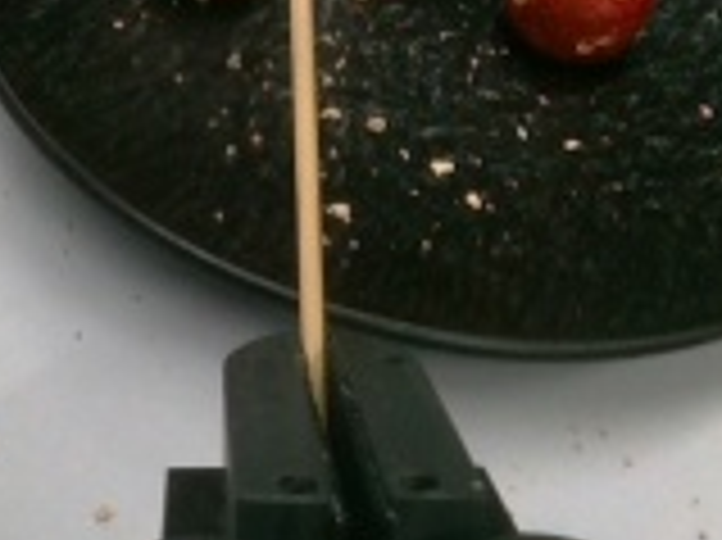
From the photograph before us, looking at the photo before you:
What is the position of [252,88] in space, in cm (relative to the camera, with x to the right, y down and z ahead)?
(-2.3, -3.7, 20.8)

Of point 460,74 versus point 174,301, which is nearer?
point 174,301

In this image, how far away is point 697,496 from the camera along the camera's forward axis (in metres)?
0.184

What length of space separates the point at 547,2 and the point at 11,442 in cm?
14.7

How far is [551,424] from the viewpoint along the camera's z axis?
18.6cm

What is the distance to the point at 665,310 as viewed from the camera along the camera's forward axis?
0.596 feet

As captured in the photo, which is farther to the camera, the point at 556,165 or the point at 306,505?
the point at 556,165

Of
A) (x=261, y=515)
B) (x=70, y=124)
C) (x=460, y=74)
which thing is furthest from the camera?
(x=460, y=74)

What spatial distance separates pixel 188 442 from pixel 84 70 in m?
0.077

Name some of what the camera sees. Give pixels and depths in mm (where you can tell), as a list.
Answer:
- thin wooden skewer (301, 88)
- black plate (706, 197): 212 mm

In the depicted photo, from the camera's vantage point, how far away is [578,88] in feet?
0.763

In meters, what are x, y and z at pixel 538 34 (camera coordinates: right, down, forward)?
(0.037, -0.051, 0.230)

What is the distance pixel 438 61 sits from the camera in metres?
0.229

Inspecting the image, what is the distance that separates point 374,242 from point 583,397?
4.9 cm

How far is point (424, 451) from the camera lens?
83 millimetres

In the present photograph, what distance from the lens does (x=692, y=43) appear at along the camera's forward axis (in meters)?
0.248

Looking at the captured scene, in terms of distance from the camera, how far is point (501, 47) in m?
0.237
